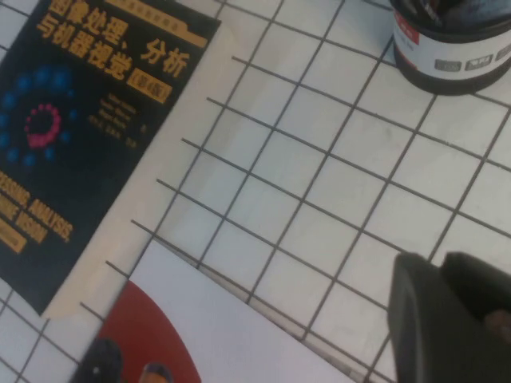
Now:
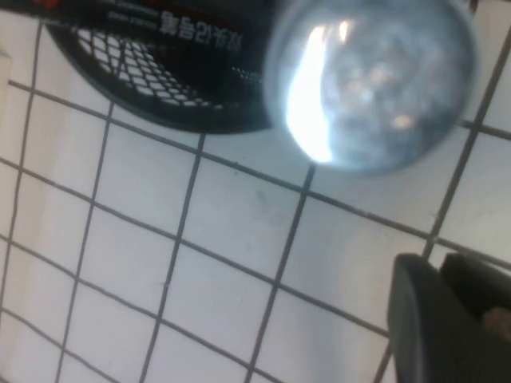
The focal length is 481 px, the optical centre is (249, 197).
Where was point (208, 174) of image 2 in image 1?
[357, 119]
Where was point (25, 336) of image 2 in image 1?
[194, 210]
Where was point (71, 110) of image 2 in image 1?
[272, 75]
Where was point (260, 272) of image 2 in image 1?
[379, 174]
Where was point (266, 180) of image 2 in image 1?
[393, 124]
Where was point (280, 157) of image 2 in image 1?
[404, 113]
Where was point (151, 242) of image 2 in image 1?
[308, 154]
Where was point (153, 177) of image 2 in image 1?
[319, 117]
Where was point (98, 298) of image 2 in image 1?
[260, 187]
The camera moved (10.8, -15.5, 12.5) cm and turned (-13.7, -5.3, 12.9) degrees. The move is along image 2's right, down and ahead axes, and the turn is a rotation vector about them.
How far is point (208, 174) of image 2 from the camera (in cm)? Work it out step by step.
Same point in image 1: (357, 119)
Lens distortion: small
Without the rotation = (357, 119) rotated by (13.7, 5.3, -12.9) degrees = (379, -40)
Shift in y = -40 - 174 = -214 px
Pixels from centre = -40 - 197 = -237 px
Depth = (focal length * move down - pixels from centre * move ahead) / shift = (481 * (-15.5) - (-237) * 12.5) / (-214) = (-7455.5 - (-2962.5)) / (-214) = -4493 / (-214) = 21.0 cm
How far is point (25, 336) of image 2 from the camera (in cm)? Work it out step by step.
Same point in image 1: (194, 210)
Lens distortion: small
Without the rotation = (194, 210) rotated by (13.7, 5.3, -12.9) degrees = (229, 102)
Shift in y = 102 - 336 = -234 px
Pixels from centre = 102 - 197 = -95 px
Depth = (focal length * move down - pixels from centre * move ahead) / shift = (481 * (-15.5) - (-95) * 12.5) / (-234) = (-7455.5 - (-1187.5)) / (-234) = -6268 / (-234) = 26.8 cm
